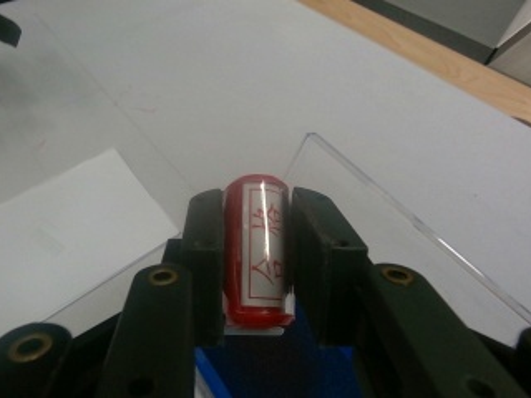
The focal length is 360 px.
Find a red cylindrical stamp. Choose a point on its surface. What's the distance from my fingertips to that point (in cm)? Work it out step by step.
Where the fingertips would meet: pixel (253, 219), depth ≈ 11.2 cm
Red cylindrical stamp: pixel (256, 194), depth ≈ 10.2 cm
Forward = object depth − fingertip depth = 10.2 − 11.2 = -1.0 cm
Right of the fingertips ≈ 0.0 cm
Down from the fingertips ≈ -0.8 cm
Total distance = √(forward² + right² + down²) = √((-1.0)² + 0.0² + (-0.8)²) = 1.3 cm
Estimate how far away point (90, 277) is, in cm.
24.9
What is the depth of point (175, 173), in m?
0.307
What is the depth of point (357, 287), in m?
0.074
